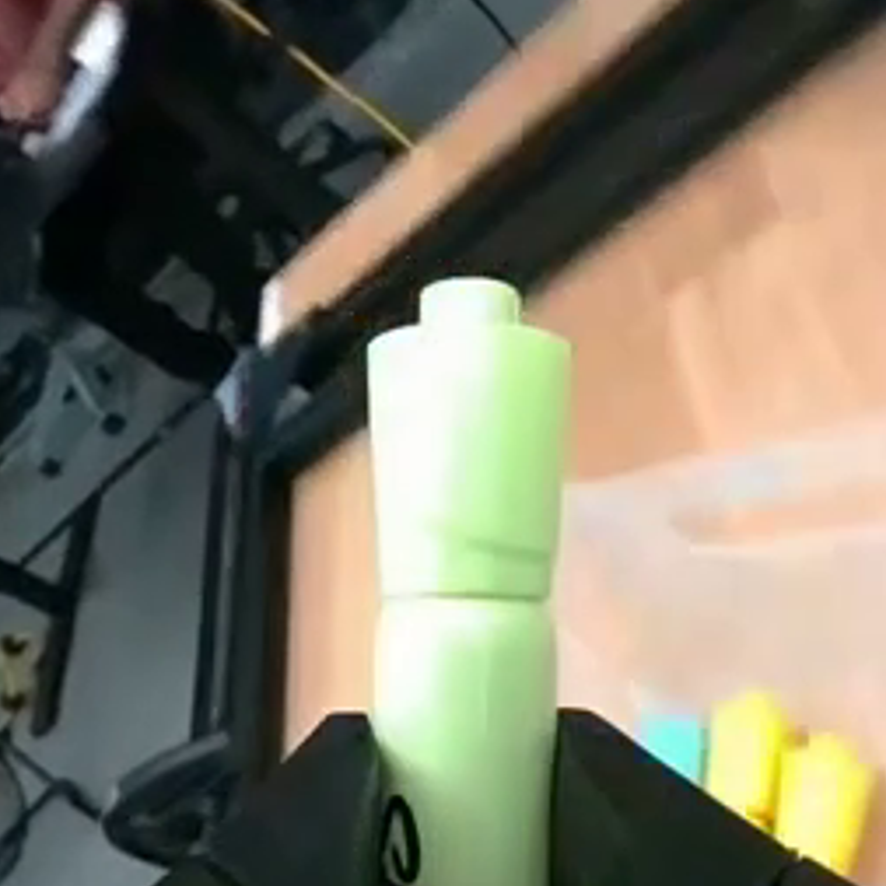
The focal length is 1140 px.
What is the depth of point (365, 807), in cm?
8.3
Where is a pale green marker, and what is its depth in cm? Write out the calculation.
Position in the image: (467, 450)
Opposite edges: (372, 730), (555, 730)
Size in pixels = 555 - 372 = 183 px
Physical size: about 1.5 cm
Distance from the camera = focal length * physical size / size in pixels = 1140 * 1.5 / 183 = 9.3 cm
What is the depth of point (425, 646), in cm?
9.5
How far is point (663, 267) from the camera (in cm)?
39.4
